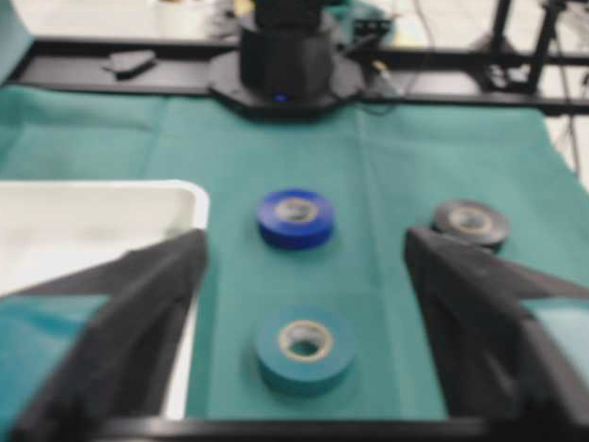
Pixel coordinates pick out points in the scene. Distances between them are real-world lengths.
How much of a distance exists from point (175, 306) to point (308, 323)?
312 mm

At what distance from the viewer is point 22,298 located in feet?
0.35

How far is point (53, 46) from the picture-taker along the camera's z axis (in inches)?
36.33

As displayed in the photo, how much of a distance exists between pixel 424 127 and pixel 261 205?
280mm

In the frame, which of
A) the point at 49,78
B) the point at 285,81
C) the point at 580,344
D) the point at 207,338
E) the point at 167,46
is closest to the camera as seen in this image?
the point at 580,344

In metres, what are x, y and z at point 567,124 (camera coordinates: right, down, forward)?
(0.356, -0.126, 0.783)

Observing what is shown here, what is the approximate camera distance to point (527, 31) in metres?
1.89

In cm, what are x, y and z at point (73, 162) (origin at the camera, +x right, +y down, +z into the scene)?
(-24.6, -6.6, 66.3)

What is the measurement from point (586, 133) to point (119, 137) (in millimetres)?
584

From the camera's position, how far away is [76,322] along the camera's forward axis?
9.8cm

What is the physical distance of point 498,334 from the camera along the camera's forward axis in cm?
9.7

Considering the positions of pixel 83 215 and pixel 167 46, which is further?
pixel 167 46

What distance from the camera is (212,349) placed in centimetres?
45.3

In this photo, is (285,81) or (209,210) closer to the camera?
(209,210)

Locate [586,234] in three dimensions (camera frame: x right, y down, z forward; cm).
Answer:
(28.4, 1.3, 58.5)

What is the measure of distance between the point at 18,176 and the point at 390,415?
0.47 metres

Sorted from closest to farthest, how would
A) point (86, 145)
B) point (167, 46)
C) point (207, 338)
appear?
point (207, 338) < point (86, 145) < point (167, 46)

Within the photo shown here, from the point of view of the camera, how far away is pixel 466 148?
2.347 ft

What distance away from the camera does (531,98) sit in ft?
2.59

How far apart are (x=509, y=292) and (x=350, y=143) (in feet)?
2.04

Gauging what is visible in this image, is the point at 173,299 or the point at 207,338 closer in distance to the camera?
the point at 173,299

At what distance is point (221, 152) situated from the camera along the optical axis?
2.263 feet

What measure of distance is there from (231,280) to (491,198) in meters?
0.29
